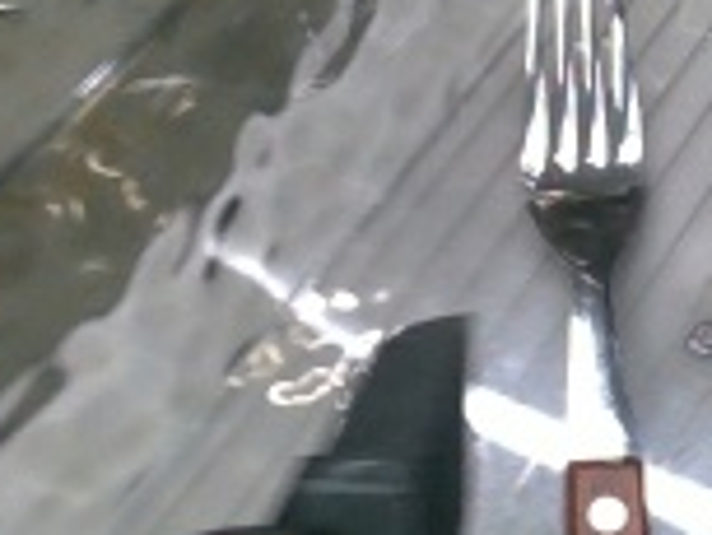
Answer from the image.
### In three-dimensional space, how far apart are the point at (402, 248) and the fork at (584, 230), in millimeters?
Approximately 37 millimeters.

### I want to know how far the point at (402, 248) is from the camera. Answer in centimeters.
The point at (402, 248) sits about 20.8 centimeters away.

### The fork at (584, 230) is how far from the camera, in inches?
Approximately 7.8 inches.

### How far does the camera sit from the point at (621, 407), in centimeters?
I'd say 17.8 centimeters.

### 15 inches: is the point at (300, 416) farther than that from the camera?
no

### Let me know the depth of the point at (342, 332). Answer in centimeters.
Maybe 20.2 centimeters.

